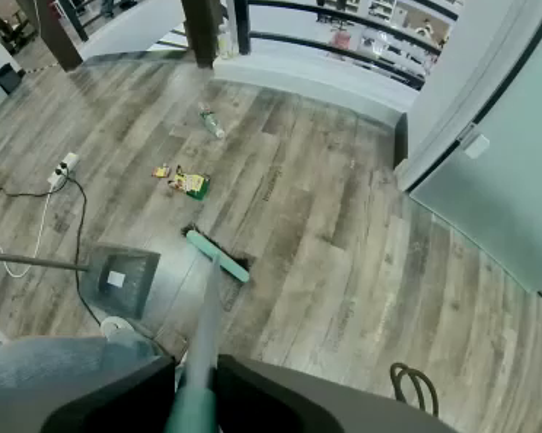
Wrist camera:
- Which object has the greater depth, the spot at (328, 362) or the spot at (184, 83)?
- the spot at (184, 83)
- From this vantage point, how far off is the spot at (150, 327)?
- 61.9 cm
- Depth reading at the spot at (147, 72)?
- 126.6 cm
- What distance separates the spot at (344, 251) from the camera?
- 82.7 cm
